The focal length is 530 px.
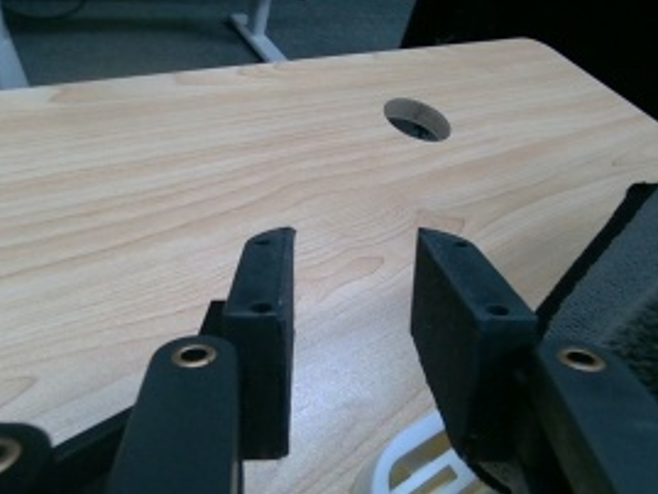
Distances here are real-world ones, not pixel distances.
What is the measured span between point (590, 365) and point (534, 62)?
49.9 cm

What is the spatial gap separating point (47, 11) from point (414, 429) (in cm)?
173.1

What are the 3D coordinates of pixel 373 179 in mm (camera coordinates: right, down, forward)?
(25, -40, 316)

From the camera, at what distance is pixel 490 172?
1.168 ft

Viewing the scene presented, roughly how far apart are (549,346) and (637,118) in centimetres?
49.1

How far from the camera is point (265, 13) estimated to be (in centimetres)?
163.6

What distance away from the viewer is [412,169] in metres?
0.333

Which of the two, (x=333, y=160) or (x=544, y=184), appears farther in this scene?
(x=544, y=184)

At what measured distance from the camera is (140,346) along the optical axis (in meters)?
0.203

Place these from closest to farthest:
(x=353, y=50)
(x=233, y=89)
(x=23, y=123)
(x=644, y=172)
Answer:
(x=23, y=123) → (x=233, y=89) → (x=644, y=172) → (x=353, y=50)

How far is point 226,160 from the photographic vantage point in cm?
29.1

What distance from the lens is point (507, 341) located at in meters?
0.075

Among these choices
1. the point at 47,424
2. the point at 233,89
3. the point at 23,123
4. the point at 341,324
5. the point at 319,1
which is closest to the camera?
the point at 47,424

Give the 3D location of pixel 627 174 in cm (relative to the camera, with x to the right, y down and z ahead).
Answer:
(22.2, -5.4, 40.5)

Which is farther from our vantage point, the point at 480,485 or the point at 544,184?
the point at 544,184

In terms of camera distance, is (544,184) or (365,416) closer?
(365,416)

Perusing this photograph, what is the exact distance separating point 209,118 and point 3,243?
13.8 centimetres

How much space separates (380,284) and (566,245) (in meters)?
0.134

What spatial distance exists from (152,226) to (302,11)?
197.1 cm

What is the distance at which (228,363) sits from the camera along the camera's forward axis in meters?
0.068

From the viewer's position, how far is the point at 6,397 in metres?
0.176

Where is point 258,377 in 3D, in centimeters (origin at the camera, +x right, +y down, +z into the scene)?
(-1.0, 1.9, 7.7)

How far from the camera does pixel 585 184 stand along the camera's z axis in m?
0.378
